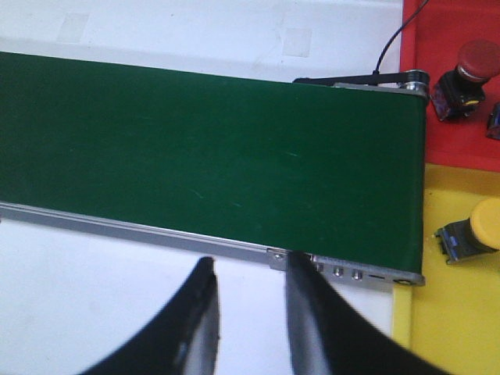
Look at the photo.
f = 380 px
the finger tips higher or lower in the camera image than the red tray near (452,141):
lower
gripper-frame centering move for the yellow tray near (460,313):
right by 17.2 centimeters, down by 14.7 centimeters
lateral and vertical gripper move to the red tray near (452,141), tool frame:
right by 19.7 centimeters, down by 2.9 centimeters
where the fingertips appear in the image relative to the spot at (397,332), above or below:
above
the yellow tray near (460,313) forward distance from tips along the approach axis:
16.6 centimeters
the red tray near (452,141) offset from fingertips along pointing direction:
27.5 centimeters
